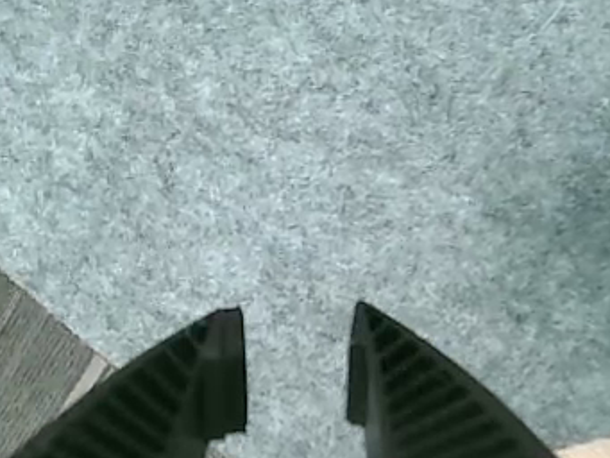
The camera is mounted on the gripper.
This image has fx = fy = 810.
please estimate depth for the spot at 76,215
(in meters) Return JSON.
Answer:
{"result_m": 0.244}
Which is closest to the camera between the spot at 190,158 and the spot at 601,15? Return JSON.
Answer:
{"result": "spot at 601,15"}
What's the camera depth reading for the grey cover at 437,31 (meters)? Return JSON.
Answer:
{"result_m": 0.205}
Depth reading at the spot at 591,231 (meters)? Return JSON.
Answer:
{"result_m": 0.201}
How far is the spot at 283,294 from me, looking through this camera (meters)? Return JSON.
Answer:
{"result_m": 0.228}
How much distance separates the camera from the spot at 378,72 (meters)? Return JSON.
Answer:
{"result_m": 0.211}
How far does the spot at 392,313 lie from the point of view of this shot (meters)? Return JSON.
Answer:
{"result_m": 0.220}
